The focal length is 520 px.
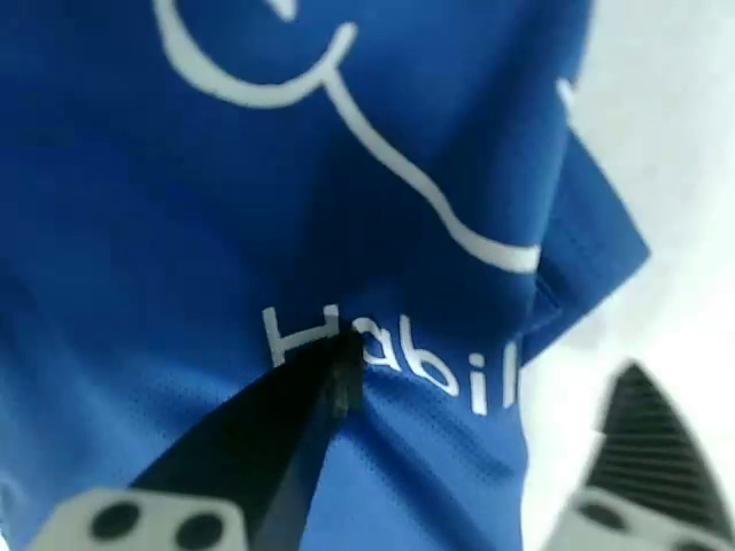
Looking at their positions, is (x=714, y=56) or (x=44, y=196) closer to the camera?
(x=714, y=56)

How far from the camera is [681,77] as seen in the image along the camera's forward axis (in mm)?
91

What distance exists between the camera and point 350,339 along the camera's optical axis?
0.406 feet

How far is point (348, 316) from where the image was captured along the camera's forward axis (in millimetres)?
124

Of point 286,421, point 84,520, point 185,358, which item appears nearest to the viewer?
point 84,520

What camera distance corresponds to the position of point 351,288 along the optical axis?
12.1 centimetres

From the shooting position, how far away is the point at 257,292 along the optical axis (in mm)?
123

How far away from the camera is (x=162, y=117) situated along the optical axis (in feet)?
0.335

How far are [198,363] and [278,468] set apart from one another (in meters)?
0.054

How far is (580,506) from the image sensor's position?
0.076 metres

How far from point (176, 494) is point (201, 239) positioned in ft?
0.183

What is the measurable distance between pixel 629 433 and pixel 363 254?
0.063m

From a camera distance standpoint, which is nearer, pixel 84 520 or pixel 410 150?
pixel 84 520

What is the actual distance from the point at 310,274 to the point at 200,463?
0.155 ft

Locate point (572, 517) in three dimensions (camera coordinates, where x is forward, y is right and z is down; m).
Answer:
(0.074, 0.027, 0.034)

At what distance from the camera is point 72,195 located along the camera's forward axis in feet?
0.363

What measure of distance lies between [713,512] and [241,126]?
104 millimetres

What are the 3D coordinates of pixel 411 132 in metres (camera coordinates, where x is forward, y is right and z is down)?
(0.100, 0.006, -0.028)

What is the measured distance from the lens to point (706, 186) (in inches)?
3.92

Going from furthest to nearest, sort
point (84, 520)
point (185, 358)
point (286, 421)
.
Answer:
point (185, 358) > point (286, 421) > point (84, 520)

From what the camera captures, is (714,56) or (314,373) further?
(314,373)

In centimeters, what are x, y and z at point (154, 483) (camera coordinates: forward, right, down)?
(8.3, -3.6, 3.3)

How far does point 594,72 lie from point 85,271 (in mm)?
114
